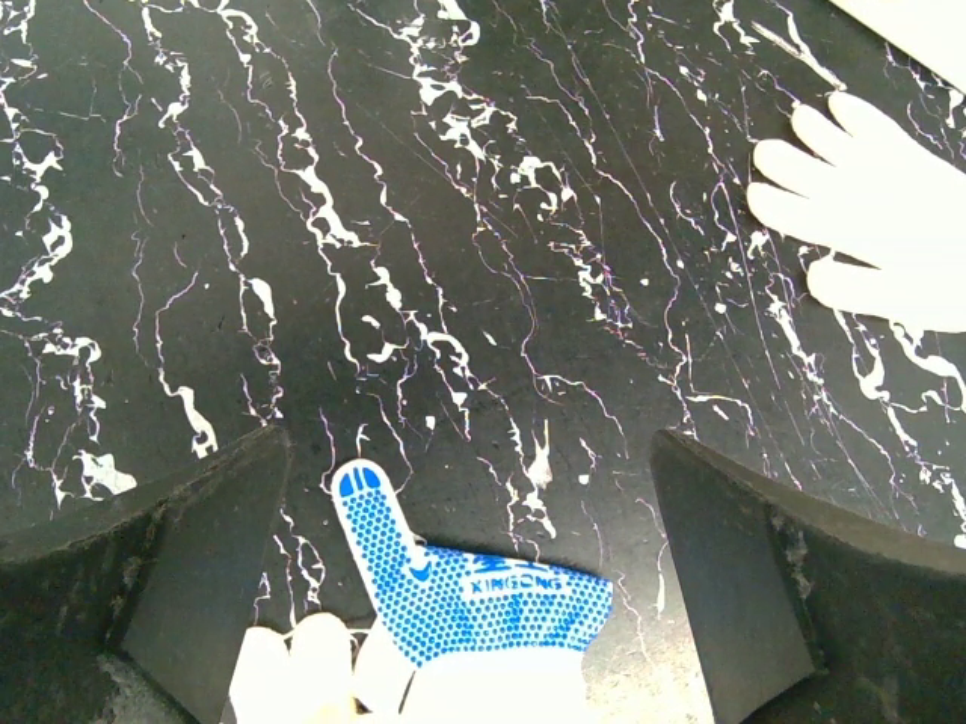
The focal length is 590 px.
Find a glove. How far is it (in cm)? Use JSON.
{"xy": [877, 199], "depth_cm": 37.7}
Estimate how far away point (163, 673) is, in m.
0.091
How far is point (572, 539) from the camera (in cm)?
32.0
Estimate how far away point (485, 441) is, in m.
0.330
